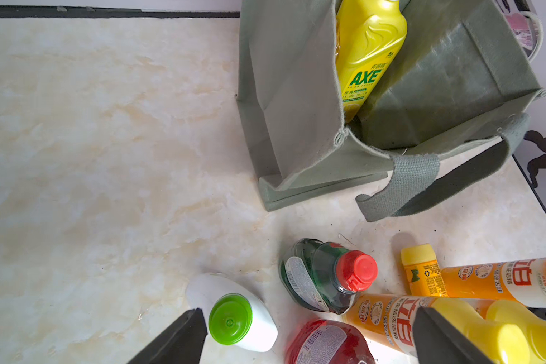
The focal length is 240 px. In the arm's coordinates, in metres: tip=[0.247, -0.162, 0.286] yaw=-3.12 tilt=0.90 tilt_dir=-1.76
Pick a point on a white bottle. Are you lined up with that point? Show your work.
White bottle: at (236, 316)
Going straight down, the gripper lands at: (269, 310)
Offset right in the picture ≈ -0.027 m
Offset up in the picture ≈ -0.002 m
Picture right, in the arm's axes = (cos(yaw), sin(yaw)) = (cos(-3.12), sin(-3.12)) = (-1.000, -0.022)
Picture up, in the arm's axes = (-sin(yaw), cos(yaw)) = (0.022, -1.000)
Move = offset right · picture right + offset up · picture up = -0.027 · (-1.000, -0.022) + (-0.002) · (0.022, -1.000) = (0.027, 0.003) m
Goal = tip + move = (0.247, -0.162) + (0.027, 0.003) = (0.274, -0.159) m
Length of the move = √(0.027² + 0.003²) = 0.027 m
Lined up (within 0.02 m)? 0.027 ≥ 0.02, so no
